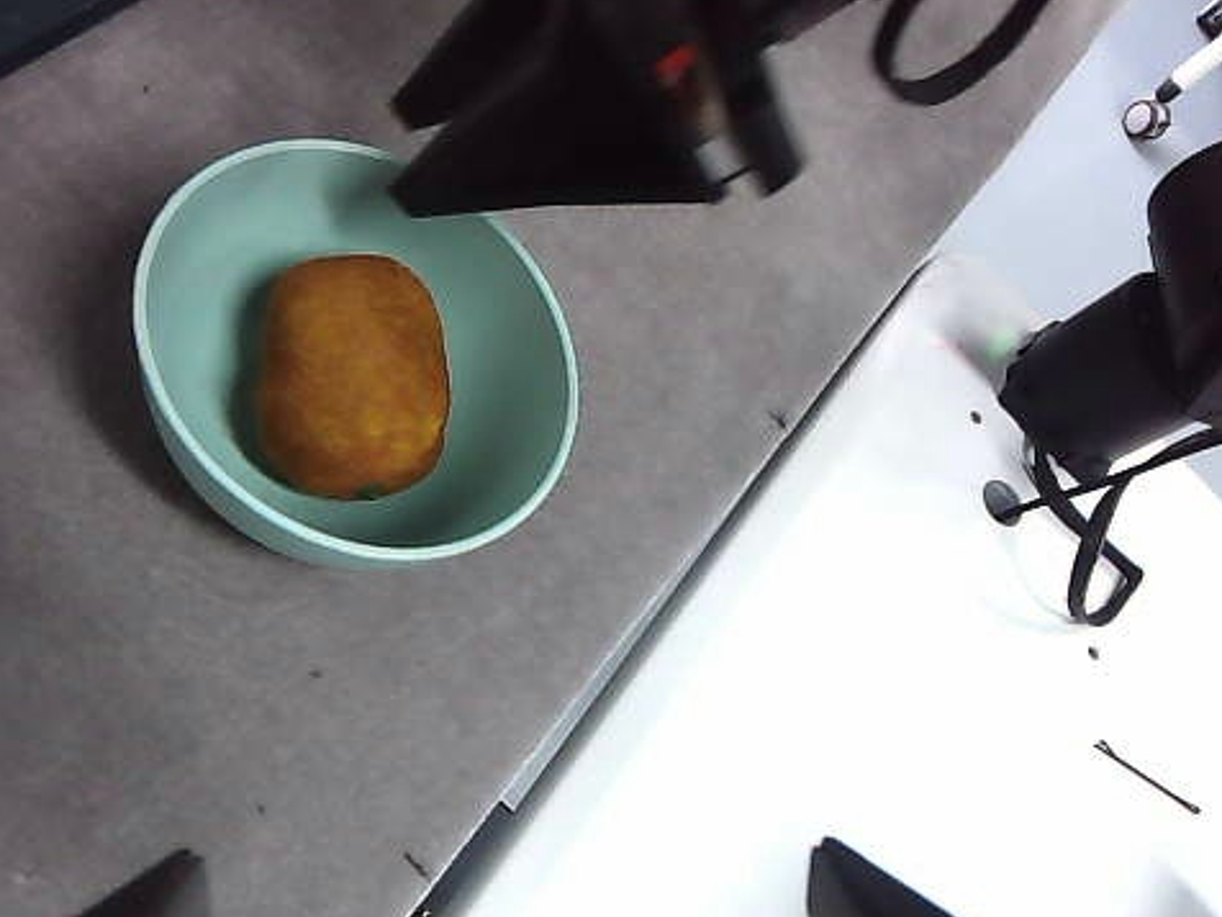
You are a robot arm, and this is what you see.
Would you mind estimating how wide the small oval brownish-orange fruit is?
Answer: ~53 mm
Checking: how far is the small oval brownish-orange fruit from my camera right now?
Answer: ~310 mm
